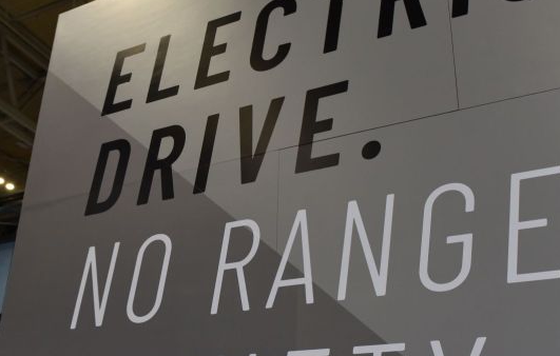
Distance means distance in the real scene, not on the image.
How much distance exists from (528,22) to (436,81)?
10.3 inches

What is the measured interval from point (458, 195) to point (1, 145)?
11777 millimetres

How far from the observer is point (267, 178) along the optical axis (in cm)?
215

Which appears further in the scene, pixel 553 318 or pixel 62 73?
pixel 62 73

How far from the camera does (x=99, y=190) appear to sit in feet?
8.14

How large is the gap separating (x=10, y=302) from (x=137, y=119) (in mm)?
781

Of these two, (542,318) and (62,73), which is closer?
(542,318)

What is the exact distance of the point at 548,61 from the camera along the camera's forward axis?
1872 mm

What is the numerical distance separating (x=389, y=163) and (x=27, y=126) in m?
8.91

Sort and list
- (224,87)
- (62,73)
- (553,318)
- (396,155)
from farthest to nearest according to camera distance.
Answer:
(62,73) > (224,87) > (396,155) > (553,318)

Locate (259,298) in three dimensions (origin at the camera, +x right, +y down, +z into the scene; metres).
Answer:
(-0.05, 0.33, 2.00)

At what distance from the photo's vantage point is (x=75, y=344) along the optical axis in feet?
7.36

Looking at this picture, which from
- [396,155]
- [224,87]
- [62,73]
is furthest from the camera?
[62,73]

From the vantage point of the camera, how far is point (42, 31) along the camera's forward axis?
31.6ft

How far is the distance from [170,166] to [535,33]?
1.13 m

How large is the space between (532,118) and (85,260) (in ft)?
4.63

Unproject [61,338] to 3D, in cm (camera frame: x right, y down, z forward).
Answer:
(-69, 51, 228)

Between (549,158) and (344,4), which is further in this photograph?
(344,4)

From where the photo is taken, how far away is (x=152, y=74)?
260 centimetres

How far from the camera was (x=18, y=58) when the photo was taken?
10.3 m

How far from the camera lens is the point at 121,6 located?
284 cm

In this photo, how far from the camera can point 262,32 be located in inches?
95.0

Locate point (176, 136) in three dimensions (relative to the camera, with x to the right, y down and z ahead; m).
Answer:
(-0.34, -0.14, 2.41)
